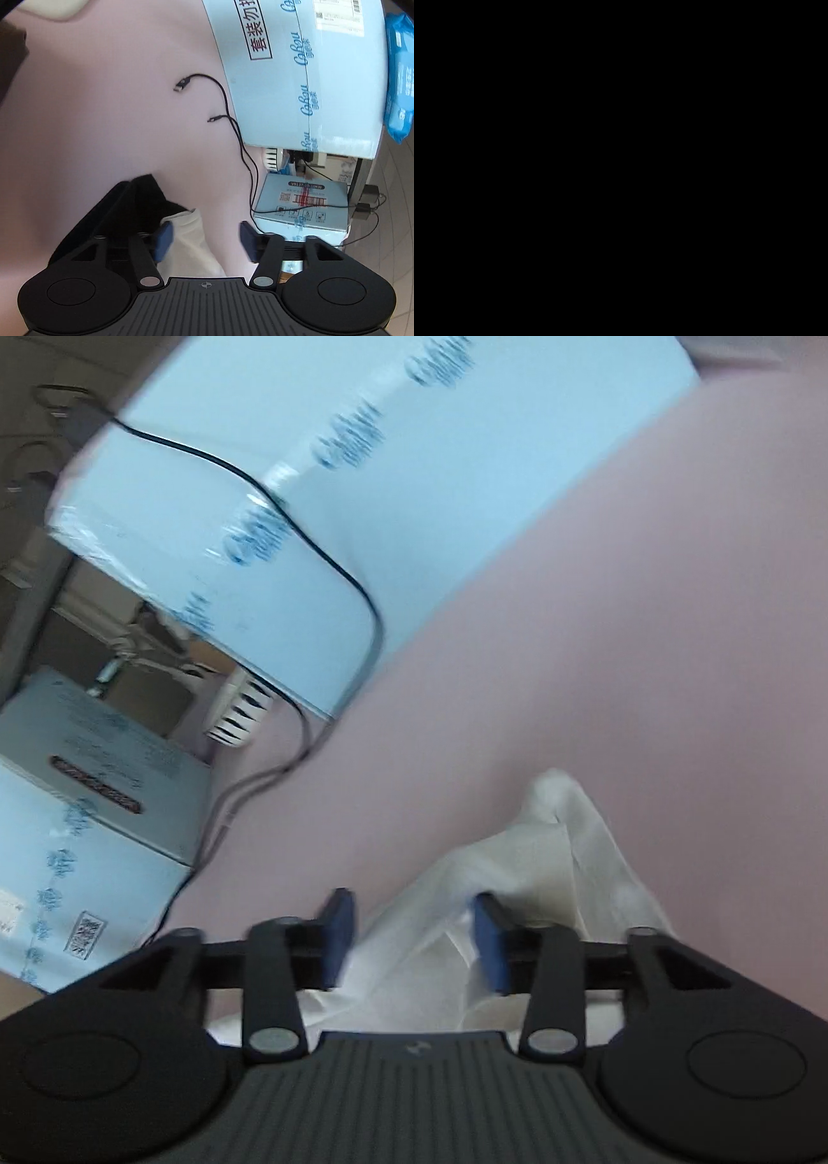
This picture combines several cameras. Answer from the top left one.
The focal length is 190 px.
Which has the lower depth value, the surface at 256,215 or the surface at 165,96? Use a full sentence. -> Out of the surface at 256,215 and the surface at 165,96, closest to the camera is the surface at 165,96.
nearer the camera? the large light blue carton located at 297,77 or the smaller blue box located at 302,203
Use a full sentence. -> Measured from the camera, the closer of the large light blue carton located at 297,77 and the smaller blue box located at 302,203 is the large light blue carton.
Looking at this photo, what's the depth of the surface at 293,33 in cm? Use a full sentence. -> The surface at 293,33 has a depth from the camera of 19.7 centimetres.
At what distance from the camera does the surface at 137,178 appear in cm? Use a full sentence. -> In camera coordinates, the surface at 137,178 has a depth of 15.8 centimetres.
